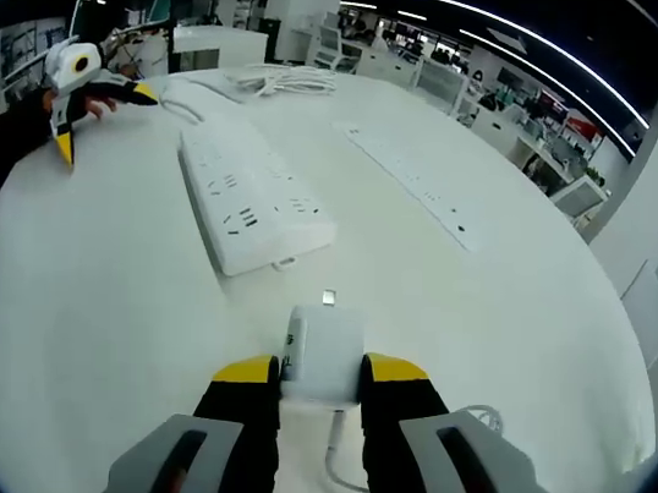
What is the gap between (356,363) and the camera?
0.343 feet

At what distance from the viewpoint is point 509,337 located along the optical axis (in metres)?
0.203

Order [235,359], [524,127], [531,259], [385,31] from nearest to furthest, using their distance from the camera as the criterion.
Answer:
[235,359]
[531,259]
[524,127]
[385,31]

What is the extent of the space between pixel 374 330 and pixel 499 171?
56.6cm

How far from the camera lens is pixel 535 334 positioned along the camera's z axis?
21.2 centimetres

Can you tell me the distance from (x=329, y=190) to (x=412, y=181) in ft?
0.437

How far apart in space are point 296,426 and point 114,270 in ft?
0.569

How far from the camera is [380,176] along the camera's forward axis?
0.320 m

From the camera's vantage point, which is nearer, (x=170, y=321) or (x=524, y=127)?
(x=170, y=321)

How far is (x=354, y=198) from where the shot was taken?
273mm

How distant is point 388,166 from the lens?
0.345 m

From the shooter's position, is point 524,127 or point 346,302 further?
point 524,127

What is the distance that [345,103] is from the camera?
50.4 cm

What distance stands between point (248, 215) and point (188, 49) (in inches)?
80.35

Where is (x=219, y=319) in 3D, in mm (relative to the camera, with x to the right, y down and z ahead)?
(-72, 49, 156)

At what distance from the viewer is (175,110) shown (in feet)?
1.092

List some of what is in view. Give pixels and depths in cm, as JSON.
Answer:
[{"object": "power strip", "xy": [252, 197], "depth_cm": 19.0}]

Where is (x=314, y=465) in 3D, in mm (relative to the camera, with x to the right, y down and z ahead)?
(-7, 128, 110)
